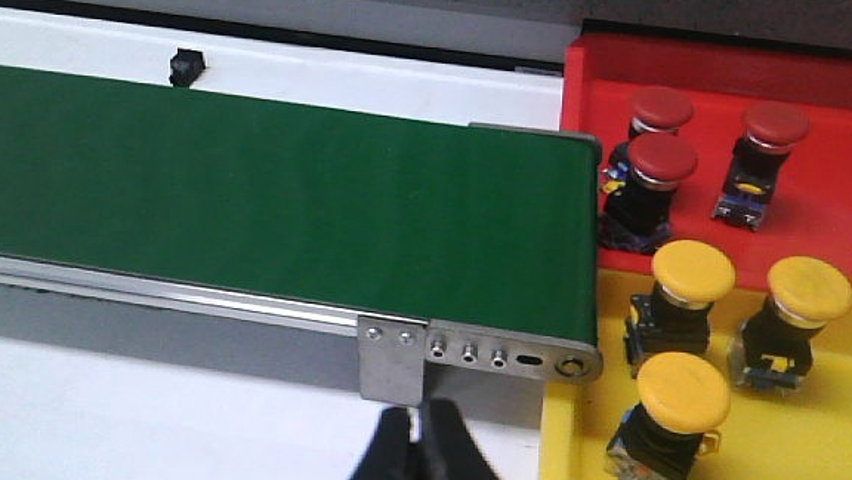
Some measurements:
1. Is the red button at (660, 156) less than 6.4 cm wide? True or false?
true
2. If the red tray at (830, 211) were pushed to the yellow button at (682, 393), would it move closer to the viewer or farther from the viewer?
closer
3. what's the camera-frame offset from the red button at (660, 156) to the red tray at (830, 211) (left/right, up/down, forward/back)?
right by 14.1 cm, down by 2.5 cm and forward by 8.4 cm
